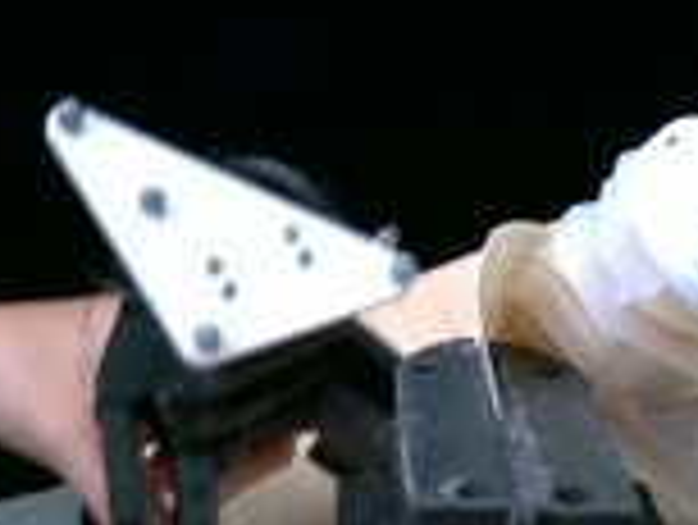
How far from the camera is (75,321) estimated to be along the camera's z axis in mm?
327

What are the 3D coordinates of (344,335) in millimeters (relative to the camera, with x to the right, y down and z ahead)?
(-1, 22, 295)

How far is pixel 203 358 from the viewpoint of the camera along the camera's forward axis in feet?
0.761

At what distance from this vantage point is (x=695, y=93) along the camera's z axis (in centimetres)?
106.2

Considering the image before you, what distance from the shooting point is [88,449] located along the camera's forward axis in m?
0.297

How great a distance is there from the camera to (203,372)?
0.270 metres

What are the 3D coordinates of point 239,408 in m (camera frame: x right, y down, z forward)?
(-0.030, 0.041, 0.276)

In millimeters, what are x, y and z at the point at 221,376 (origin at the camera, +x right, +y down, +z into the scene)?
(-35, 31, 271)

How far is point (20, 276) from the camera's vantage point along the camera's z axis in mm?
1069

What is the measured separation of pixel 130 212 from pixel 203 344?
1.41 inches

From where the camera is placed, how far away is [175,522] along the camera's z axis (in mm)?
267

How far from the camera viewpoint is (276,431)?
11.60 inches

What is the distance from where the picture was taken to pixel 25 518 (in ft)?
4.887

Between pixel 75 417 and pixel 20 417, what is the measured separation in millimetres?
31

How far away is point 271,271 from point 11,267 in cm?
89.3

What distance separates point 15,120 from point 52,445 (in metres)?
0.745

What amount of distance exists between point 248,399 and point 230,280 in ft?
0.170
